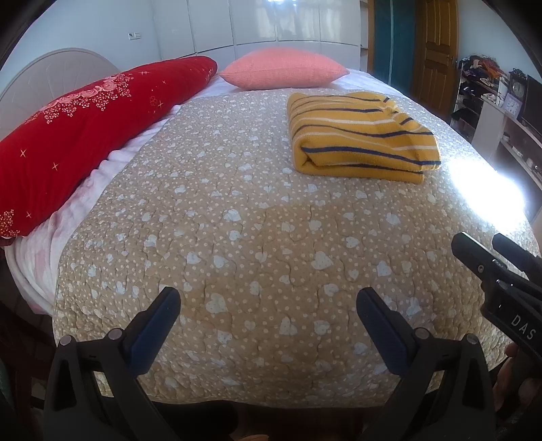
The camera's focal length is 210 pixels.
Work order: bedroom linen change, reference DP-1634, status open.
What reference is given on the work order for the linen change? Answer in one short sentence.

The reference is DP-1634.

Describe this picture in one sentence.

A bed with a patterned beige cover holds a red bundle of bedding, a pink pillow and a folded striped cloth, with black gripper parts in the foreground.

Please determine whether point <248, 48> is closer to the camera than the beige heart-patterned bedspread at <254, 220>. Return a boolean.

False

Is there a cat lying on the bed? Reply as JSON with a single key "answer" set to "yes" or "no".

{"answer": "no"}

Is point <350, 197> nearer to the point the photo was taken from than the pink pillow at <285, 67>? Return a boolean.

True

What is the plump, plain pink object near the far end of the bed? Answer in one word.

Pillow

